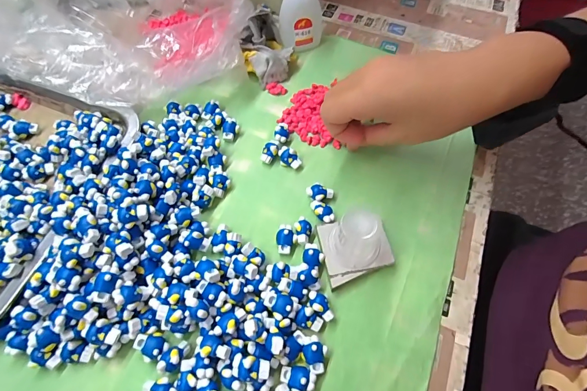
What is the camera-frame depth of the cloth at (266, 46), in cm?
35.5
